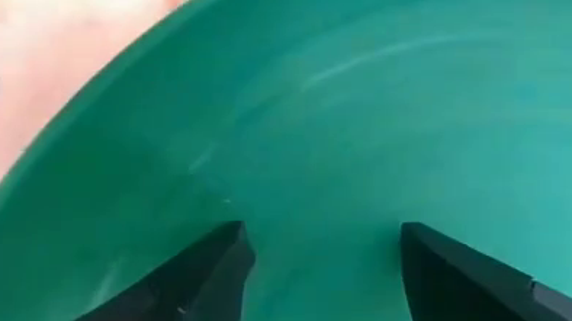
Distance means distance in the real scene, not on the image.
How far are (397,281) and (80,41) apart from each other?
97mm

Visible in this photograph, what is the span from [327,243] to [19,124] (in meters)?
0.078

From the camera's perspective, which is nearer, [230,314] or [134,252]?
[230,314]

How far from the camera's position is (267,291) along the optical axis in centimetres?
11.8

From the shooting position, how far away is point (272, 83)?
0.114 meters

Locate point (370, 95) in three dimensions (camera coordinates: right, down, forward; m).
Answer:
(0.021, -0.016, 0.118)

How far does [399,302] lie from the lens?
0.401 feet

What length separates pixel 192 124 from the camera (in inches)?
4.32

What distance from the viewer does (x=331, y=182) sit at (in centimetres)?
11.9

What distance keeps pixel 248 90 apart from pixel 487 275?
6.6cm

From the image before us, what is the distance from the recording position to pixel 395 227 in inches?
4.75

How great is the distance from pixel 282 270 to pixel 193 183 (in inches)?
1.23

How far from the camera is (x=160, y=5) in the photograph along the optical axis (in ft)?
0.361

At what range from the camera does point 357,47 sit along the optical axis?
0.380ft

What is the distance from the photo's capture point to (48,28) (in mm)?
105

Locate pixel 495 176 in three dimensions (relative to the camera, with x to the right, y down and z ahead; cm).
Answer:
(5.4, 0.4, 12.1)

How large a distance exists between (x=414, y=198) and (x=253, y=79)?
5.1cm

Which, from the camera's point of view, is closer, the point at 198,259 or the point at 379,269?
the point at 198,259

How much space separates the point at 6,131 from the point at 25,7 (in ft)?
0.092

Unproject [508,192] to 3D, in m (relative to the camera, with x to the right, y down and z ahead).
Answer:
(0.057, 0.008, 0.121)

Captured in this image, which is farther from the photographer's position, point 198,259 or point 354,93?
point 354,93
